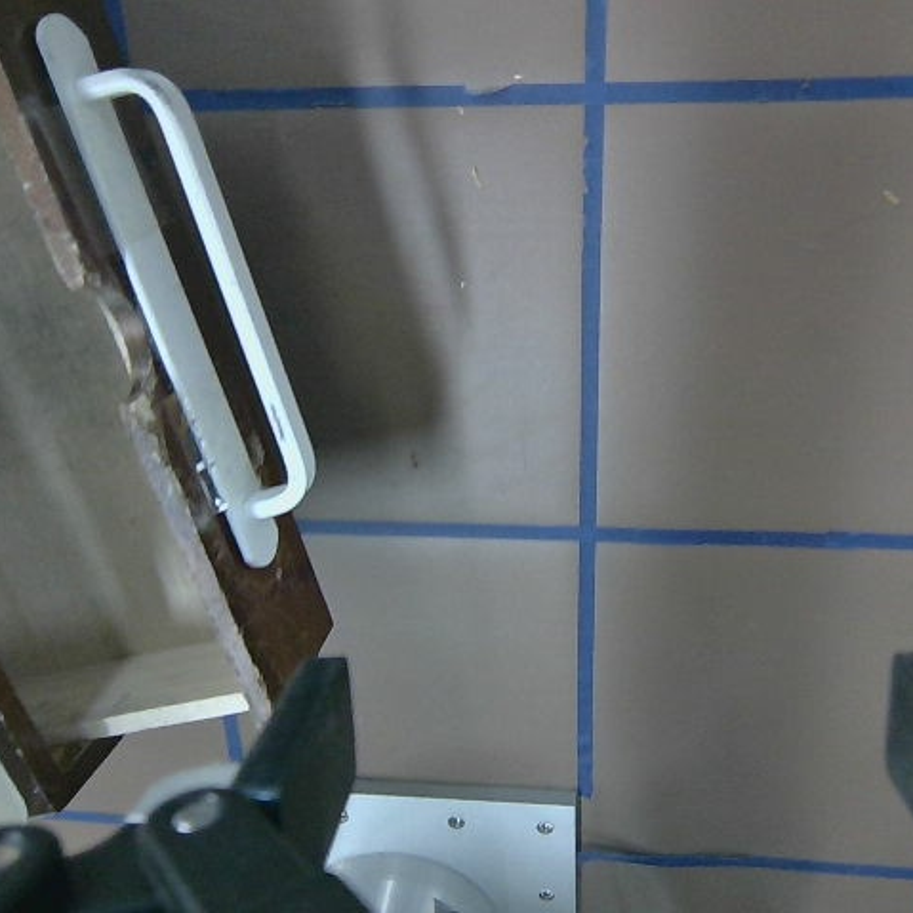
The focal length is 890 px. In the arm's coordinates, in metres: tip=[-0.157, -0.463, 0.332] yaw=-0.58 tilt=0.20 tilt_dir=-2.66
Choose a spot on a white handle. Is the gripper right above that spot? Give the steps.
White handle: pixel (84, 88)
Where the gripper would land: (652, 289)
Gap right in the image ≈ -0.186 m
Gap up in the image ≈ 0.100 m
Image right, in the arm's axes = (cos(yaw), sin(yaw)) = (cos(-0.58), sin(-0.58)) = (0.836, -0.548)
Image up, in the arm's axes = (-sin(yaw), cos(yaw)) = (0.548, 0.836)
Move = gap right × image right + gap up × image up = -0.186 × (0.836, -0.548) + 0.100 × (0.548, 0.836) = (-0.101, 0.186) m
Target = tip + move = (-0.157, -0.463) + (-0.101, 0.186) = (-0.258, -0.277) m
Length of the move = √((-0.101)² + 0.186²) = 0.212 m
Lined up (within 0.02 m)? 0.212 ≥ 0.02, so no
